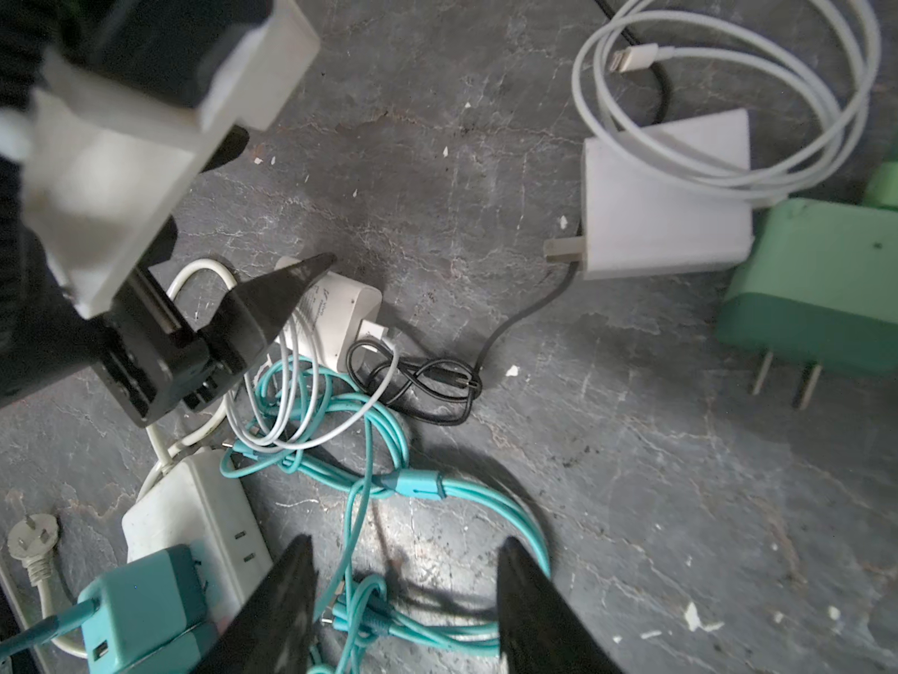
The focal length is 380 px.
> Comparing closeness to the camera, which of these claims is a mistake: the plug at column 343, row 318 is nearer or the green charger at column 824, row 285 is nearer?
The plug is nearer
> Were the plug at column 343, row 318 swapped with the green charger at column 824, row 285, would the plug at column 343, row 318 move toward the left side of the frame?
No
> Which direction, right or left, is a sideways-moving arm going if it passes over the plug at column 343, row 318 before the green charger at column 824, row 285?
Right
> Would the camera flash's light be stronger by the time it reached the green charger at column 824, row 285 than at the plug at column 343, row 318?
Yes
